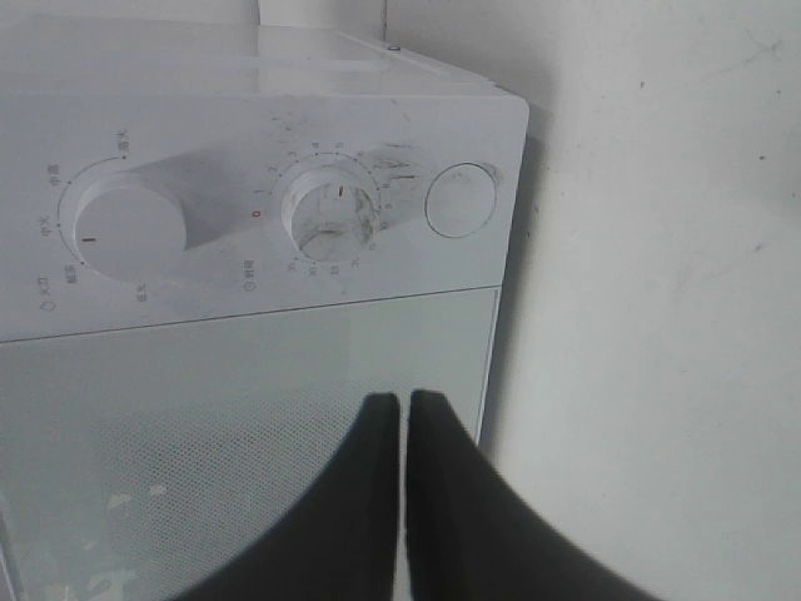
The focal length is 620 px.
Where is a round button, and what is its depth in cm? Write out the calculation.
Pixel: (459, 203)
Endpoints: (460, 164), (460, 237)
Apparent size = 237 - 164 = 73 px
Real size: about 3.4 cm
Depth = focal length * real size / apparent size = 620 * 3.4 / 73 = 28.9 cm
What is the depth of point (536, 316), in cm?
31.7
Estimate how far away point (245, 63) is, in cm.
29.3
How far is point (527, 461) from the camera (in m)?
0.338
